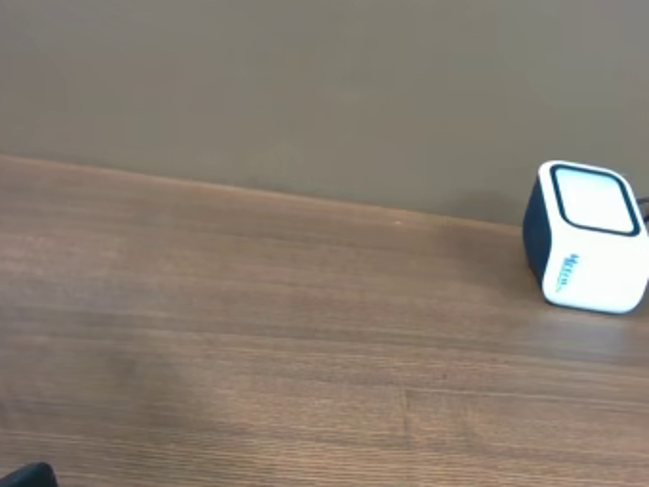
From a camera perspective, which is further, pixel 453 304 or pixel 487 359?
pixel 453 304

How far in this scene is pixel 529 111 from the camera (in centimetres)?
60.0

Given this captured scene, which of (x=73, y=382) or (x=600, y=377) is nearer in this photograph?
(x=73, y=382)

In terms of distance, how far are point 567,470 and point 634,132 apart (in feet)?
1.316

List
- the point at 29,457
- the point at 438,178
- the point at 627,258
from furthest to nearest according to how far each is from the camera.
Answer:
the point at 438,178 → the point at 627,258 → the point at 29,457

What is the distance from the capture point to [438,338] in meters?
0.437

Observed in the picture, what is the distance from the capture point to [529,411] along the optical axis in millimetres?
381

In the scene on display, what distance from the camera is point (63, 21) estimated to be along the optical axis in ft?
1.877

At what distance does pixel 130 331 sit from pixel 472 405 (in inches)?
8.70

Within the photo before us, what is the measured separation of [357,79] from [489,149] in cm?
15.0

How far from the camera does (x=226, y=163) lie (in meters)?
0.629

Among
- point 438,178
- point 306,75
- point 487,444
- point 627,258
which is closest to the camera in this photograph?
point 487,444

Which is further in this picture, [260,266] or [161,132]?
[161,132]

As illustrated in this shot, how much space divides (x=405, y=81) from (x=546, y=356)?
29.2cm

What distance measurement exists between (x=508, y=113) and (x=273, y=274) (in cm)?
28.9

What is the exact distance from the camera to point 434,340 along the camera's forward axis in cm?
43.6

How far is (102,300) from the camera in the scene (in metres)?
0.428

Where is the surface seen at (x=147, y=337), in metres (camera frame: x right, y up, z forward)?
(-0.110, -0.059, 0.398)

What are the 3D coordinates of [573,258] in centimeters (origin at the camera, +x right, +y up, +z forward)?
(20.0, -1.2, 48.1)

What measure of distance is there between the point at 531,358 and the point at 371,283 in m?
0.137

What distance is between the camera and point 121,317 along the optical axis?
0.413 m

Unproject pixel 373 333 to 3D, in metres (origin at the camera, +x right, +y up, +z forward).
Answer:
(0.035, -0.064, 0.434)

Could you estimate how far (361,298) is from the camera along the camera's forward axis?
0.474 m
